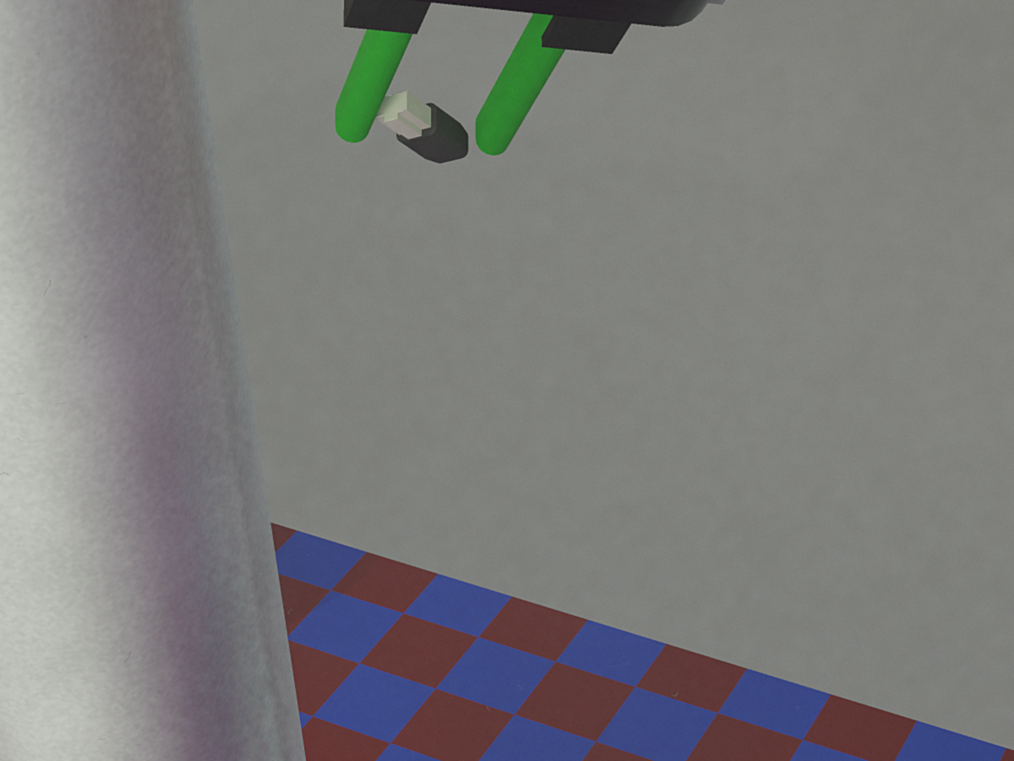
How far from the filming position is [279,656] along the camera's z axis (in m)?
0.302

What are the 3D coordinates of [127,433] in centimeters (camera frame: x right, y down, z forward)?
(-4.2, 0.6, 25.3)

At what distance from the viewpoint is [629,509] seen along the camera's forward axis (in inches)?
82.29

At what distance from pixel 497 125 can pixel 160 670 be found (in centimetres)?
44.5

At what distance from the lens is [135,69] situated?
230 millimetres

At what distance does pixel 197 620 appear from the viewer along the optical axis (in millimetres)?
276

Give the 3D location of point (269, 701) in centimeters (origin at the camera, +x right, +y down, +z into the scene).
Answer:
(-3.1, 4.2, 29.8)

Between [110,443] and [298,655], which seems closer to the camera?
[110,443]

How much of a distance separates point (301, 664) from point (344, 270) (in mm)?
1662

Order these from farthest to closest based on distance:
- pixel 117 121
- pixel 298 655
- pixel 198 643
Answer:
pixel 298 655
pixel 198 643
pixel 117 121

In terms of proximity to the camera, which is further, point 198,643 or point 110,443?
point 198,643

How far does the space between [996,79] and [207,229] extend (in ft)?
8.719

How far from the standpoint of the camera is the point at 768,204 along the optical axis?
2564 mm

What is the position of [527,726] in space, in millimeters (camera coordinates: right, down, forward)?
(7, 121, 796)

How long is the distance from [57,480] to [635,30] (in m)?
2.760

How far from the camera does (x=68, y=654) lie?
0.270 meters

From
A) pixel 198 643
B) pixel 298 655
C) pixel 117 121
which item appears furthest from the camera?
pixel 298 655

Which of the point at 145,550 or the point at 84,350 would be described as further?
the point at 145,550

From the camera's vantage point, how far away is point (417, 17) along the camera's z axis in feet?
2.072

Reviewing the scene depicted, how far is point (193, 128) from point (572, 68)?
265.7cm

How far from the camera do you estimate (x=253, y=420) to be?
0.281 m

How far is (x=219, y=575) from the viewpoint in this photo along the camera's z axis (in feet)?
0.908

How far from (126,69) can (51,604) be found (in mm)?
69
